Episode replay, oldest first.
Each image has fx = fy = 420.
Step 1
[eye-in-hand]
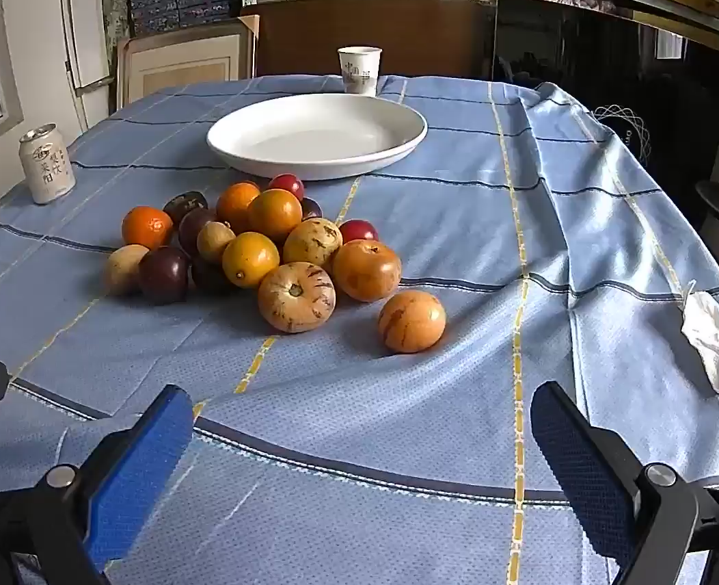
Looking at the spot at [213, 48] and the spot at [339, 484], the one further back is the spot at [213, 48].
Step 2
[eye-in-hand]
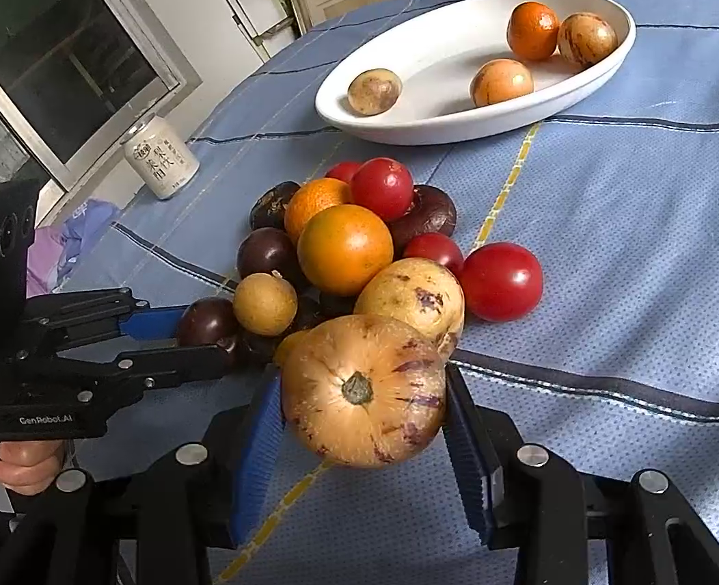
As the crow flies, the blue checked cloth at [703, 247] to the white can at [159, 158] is 479 mm.
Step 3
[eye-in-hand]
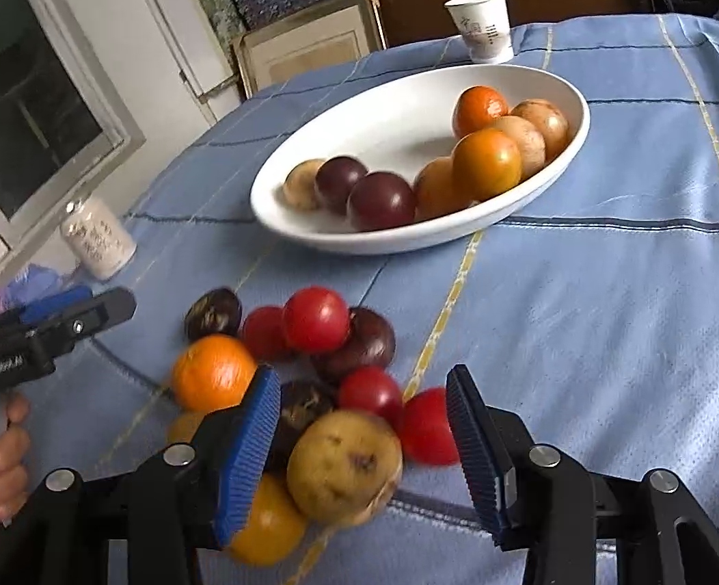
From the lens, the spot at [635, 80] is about 296 mm away.
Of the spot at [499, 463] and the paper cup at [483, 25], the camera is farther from the paper cup at [483, 25].
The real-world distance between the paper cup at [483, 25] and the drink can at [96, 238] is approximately 490 mm.
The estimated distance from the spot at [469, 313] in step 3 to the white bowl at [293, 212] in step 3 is 163 mm.
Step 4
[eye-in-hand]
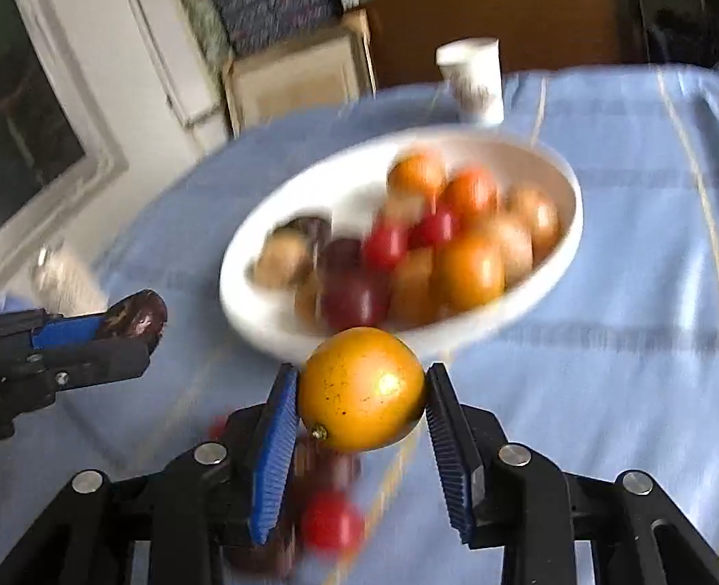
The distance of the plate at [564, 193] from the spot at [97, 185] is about 1479 mm.
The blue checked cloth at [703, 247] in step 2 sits 132 mm from the camera.
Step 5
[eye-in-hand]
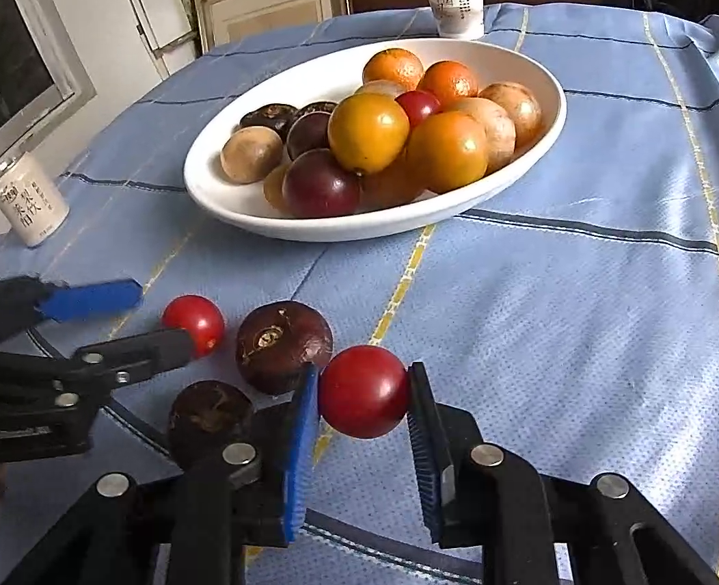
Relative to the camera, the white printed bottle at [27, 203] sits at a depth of 312 mm.
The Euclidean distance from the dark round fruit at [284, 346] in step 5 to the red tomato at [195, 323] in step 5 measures 49 mm.
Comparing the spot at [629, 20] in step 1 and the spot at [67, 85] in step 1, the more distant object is the spot at [67, 85] in step 1.
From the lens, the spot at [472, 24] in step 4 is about 1042 mm away.
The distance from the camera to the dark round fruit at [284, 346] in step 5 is 167 mm.
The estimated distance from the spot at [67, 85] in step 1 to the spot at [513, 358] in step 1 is 1807 mm.
